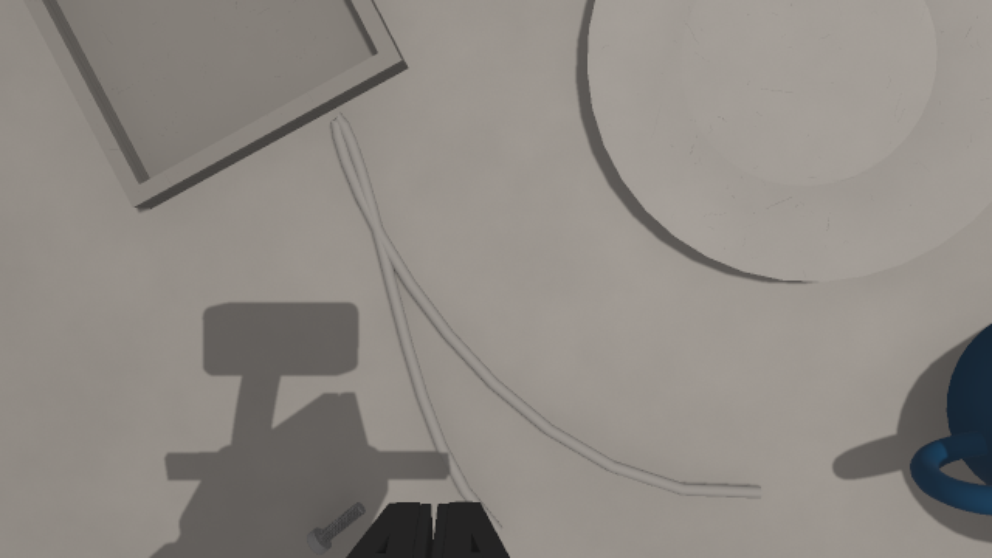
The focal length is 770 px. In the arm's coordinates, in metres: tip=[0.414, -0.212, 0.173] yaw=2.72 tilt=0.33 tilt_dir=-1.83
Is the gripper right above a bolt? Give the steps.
Bolt: at (324, 537)
Going straight down, the gripper lands at: (513, 322)
Gap right in the image ~ -0.086 m
Gap up in the image ~ -0.096 m
Image right, in the arm's axes = (cos(yaw), sin(yaw)) = (cos(2.72), sin(2.72)) = (-0.912, 0.409)
Image up, in the arm's axes = (-sin(yaw), cos(yaw)) = (-0.409, -0.912)
Move = gap right * image right + gap up * image up = -0.086 * (-0.912, 0.409) + (-0.096) * (-0.409, -0.912) = (0.118, 0.052) m
Goal = tip + move = (0.414, -0.212) + (0.118, 0.052) = (0.532, -0.160) m
Length of the move = sqrt(0.118**2 + 0.052**2) = 0.129 m
Lined up (within 0.02 m)? 0.129 >= 0.02, so no
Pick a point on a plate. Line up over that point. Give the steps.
Plate: at (799, 126)
Going straight down, the gripper lands at: (513, 322)
Gap right in the image ~ 0.123 m
Gap up in the image ~ 0.083 m
Image right, in the arm's axes = (cos(yaw), sin(yaw)) = (cos(2.72), sin(2.72)) = (-0.912, 0.409)
Image up, in the arm's axes = (-sin(yaw), cos(yaw)) = (-0.409, -0.912)
Move = gap right * image right + gap up * image up = 0.123 * (-0.912, 0.409) + 0.083 * (-0.409, -0.912) = (-0.146, -0.025) m
Goal = tip + move = (0.414, -0.212) + (-0.146, -0.025) = (0.268, -0.237) m
Length of the move = sqrt((-0.146)**2 + (-0.025)**2) = 0.148 m
Lined up before moving (within 0.02 m)? 0.148 >= 0.02, so no
